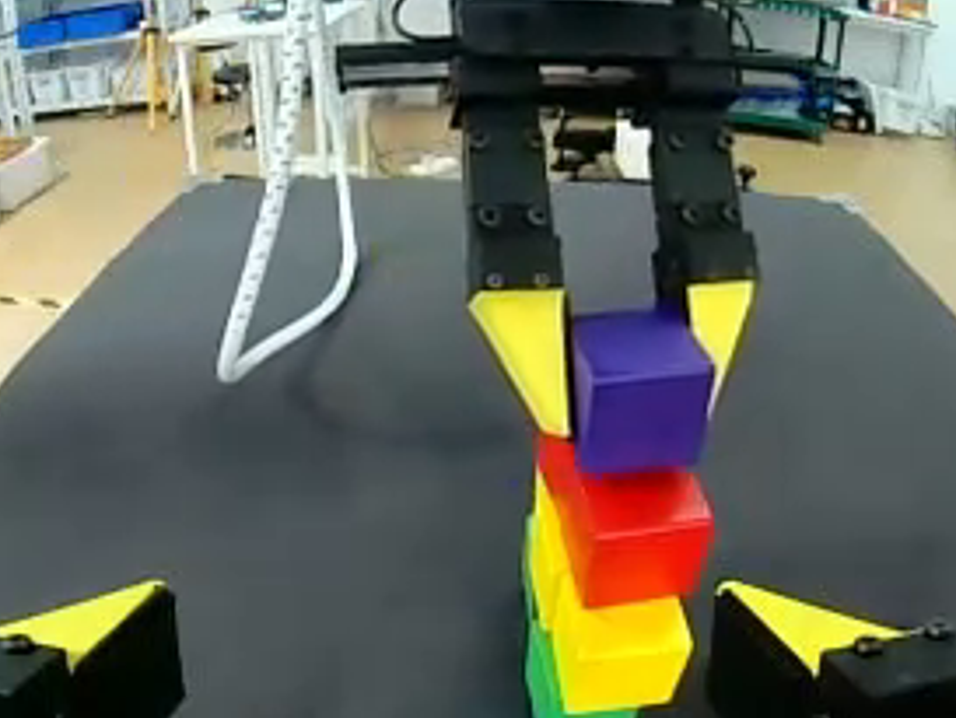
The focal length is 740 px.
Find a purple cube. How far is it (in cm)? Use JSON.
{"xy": [639, 362], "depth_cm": 16.7}
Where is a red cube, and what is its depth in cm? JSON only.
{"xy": [639, 527], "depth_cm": 17.0}
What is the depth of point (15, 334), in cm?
190.3
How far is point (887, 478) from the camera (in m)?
0.34
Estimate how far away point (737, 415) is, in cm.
39.5
